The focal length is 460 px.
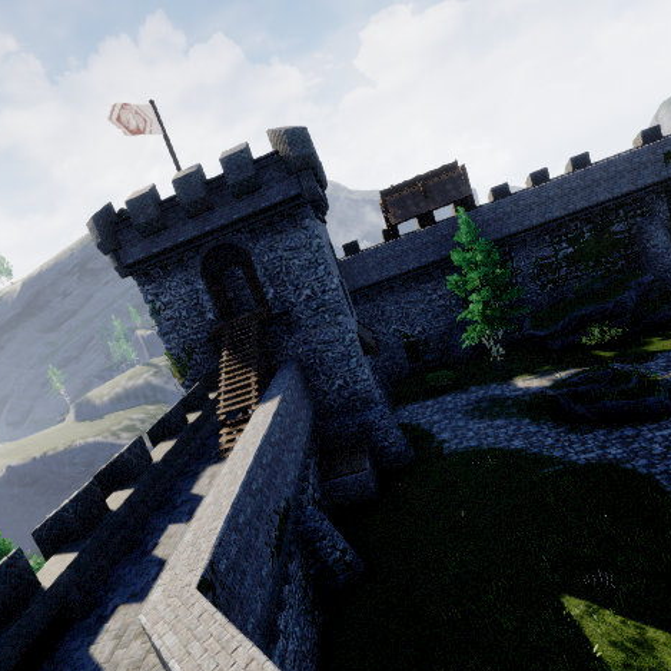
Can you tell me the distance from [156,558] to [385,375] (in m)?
29.0

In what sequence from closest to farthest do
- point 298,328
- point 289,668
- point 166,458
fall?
point 289,668
point 166,458
point 298,328

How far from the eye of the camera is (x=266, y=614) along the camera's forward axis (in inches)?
390

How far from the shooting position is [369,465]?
21.9 meters

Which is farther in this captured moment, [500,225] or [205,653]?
[500,225]

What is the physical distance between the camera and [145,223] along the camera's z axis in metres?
21.7

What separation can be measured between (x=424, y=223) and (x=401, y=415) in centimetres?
1768

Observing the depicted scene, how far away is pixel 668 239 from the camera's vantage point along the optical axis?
115 ft

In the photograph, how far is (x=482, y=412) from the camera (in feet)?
86.6

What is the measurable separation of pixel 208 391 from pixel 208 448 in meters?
5.89

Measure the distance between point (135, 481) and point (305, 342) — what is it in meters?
11.8

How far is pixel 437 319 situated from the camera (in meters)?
37.5

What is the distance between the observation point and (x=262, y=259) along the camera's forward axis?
22.8 meters

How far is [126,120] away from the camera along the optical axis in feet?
67.3

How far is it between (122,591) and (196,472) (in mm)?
5849

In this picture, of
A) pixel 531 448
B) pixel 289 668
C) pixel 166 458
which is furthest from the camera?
pixel 531 448

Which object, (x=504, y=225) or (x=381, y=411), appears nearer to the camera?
(x=381, y=411)

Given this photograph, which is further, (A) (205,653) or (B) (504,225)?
(B) (504,225)

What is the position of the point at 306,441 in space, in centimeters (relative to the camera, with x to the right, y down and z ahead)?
(-131, 452, 1911)

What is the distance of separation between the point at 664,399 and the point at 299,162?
18.4 m

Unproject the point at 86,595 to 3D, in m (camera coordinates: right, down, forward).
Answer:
(-5.91, 6.16, 9.87)

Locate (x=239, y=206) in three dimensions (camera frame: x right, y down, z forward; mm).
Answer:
(-4699, -6090, 21917)

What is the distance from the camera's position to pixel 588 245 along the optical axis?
36.1 m
